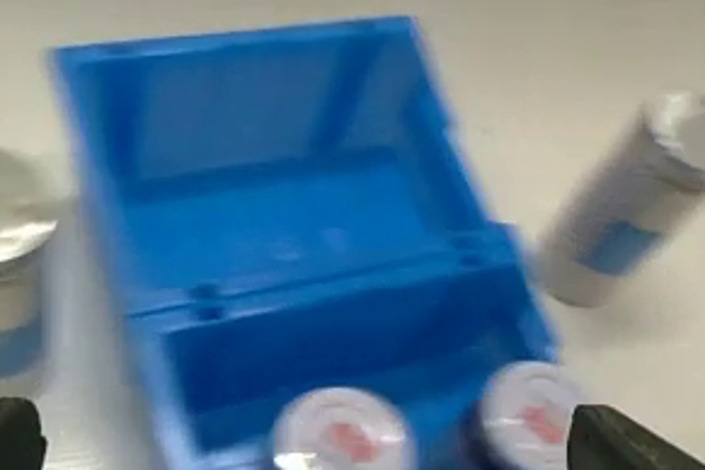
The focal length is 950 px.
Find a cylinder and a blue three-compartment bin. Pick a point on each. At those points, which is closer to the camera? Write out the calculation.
Cylinder: pixel (681, 148), depth ≈ 49.3 cm
Blue three-compartment bin: pixel (294, 233), depth ≈ 58.5 cm
Depths: 49.3 < 58.5
Closer to the camera: cylinder
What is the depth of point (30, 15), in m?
0.613
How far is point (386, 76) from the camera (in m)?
0.559
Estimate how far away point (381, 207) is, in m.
0.611
